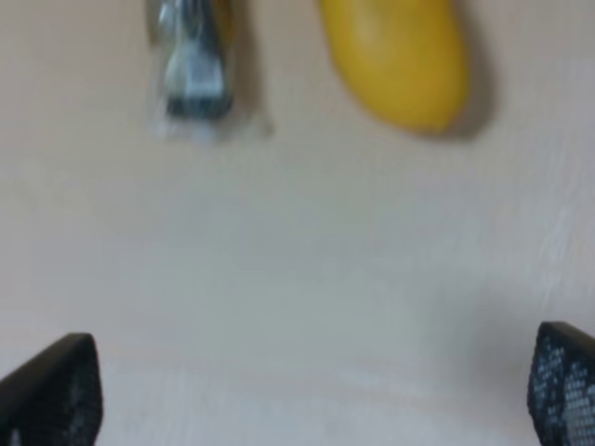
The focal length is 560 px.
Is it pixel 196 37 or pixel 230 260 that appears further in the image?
pixel 230 260

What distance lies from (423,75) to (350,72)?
33 mm

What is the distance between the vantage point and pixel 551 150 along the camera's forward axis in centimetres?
30.6

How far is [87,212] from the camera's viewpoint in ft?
1.020

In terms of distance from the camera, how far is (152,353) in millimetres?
103

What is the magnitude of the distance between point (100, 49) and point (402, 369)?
0.238m

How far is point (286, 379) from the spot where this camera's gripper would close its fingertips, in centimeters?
20.4

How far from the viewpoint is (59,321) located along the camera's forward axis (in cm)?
31.5

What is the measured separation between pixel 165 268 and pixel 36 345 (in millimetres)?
83

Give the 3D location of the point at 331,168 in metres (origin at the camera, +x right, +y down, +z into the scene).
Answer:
(0.017, -0.031, 0.308)

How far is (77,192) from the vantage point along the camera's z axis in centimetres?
31.0

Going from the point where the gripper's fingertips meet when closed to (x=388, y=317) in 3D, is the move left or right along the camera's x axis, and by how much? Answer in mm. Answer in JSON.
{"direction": "right", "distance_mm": 46}

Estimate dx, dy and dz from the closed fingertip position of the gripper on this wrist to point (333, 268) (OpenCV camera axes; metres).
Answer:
(0.016, -0.005, 0.191)

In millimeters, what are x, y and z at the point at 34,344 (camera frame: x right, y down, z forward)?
(-146, 66, 316)

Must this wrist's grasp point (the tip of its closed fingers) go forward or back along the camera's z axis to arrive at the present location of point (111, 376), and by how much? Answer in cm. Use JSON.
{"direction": "back", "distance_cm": 2.6}

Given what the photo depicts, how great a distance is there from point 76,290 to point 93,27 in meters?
0.142

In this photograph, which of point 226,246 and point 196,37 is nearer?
point 196,37

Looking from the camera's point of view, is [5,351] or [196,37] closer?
[196,37]

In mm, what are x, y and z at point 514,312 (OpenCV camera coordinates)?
(117, 48, 312)

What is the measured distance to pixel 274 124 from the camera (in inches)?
12.07

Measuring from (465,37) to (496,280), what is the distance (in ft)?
0.431

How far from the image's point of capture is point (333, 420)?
0.317 m

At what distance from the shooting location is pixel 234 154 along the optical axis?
12.12 inches

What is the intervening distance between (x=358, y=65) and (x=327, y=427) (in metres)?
0.195

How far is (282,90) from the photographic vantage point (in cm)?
30.6
